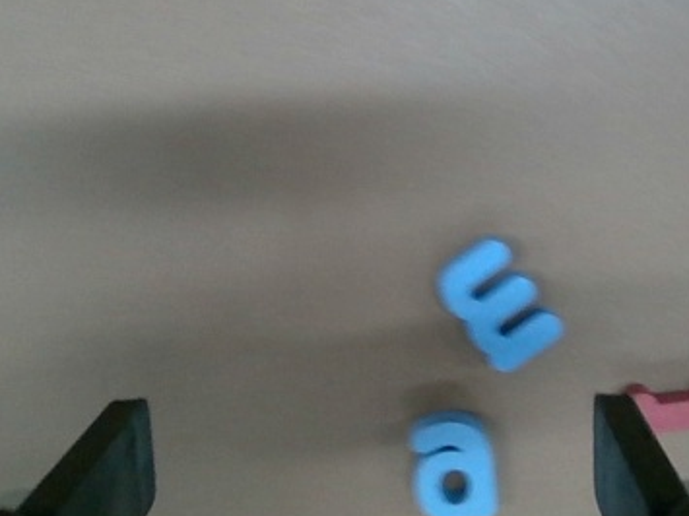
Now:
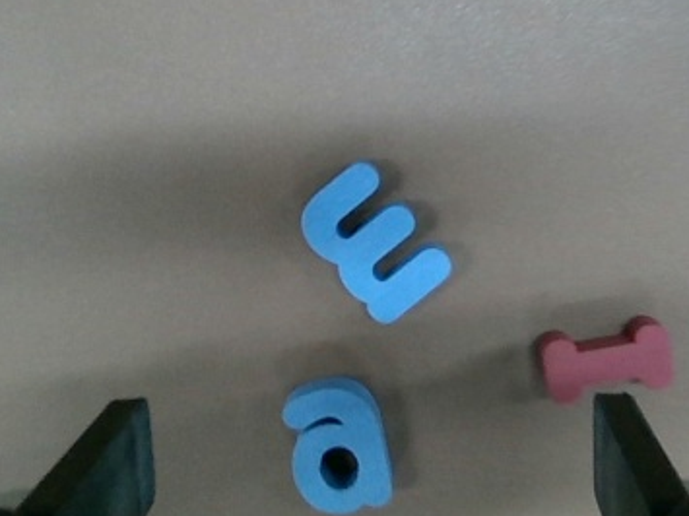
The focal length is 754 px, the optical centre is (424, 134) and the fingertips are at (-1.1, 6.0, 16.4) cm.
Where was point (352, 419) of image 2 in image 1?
[470, 448]
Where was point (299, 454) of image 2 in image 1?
[420, 473]
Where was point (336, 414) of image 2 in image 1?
[457, 443]
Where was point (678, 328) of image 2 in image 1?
out of view
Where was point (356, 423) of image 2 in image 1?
[472, 452]
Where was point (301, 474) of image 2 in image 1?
[420, 489]
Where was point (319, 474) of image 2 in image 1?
[437, 490]
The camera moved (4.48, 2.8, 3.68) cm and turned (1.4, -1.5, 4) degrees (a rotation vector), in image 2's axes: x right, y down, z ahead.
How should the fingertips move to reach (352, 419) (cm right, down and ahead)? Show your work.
Match in image 1: (470, 448)
Lens distortion: small
With the camera's turn undone = (470, 448) rotated by (-1.4, 1.5, -4) degrees = (513, 466)
Parallax in x = 513 − 352 = 161 px
Pixels from centre = 513 − 424 = 89 px
Depth = (focal length × move right − pixels from centre × move ahead) ÷ parallax = (754 × 4.48 − 89 × 3.68) ÷ 161 = (3377.92 − 327.52) ÷ 161 = 3050.4 ÷ 161 = 18.9 cm
Right of the camera = (x − centre x) × depth ÷ focal length = (352 − 424) × 18.9 ÷ 754 = -1.8 cm
Down from the camera = (y − centre y) × depth ÷ focal length = (419 − 134) × 18.9 ÷ 754 = 7.1 cm
Offset = (right, down, depth) − fingertips = (-1.8, 7.1, 18.9) − (-1.1, 6.0, 16.4) = (-0.7, 1.1, 2.5) cm
Between the fingers? no
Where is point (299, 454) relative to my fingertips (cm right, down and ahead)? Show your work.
Match in image 1: (420, 473)
Lens distortion: small
With the camera's turn undone = (420, 473) rotated by (-1.4, 1.5, -4) degrees = (464, 494)
Parallax in x = 464 − 299 = 165 px
Pixels from centre = 464 − 424 = 40 px
Depth = (focal length × move right − pixels from centre × move ahead) ÷ parallax = (754 × 4.48 − 40 × 3.68) ÷ 165 = (3377.92 − 147.2) ÷ 165 = 3230.72 ÷ 165 = 19.6 cm
Right of the camera = (x − centre x) × depth ÷ focal length = (299 − 424) × 19.6 ÷ 754 = -3.2 cm
Down from the camera = (y − centre y) × depth ÷ focal length = (454 − 134) × 19.6 ÷ 754 = 8.3 cm
Offset = (right, down, depth) − fingertips = (-3.2, 8.3, 19.6) − (-1.1, 6.0, 16.4) = (-2.1, 2.3, 3.2) cm
Between the fingers? no
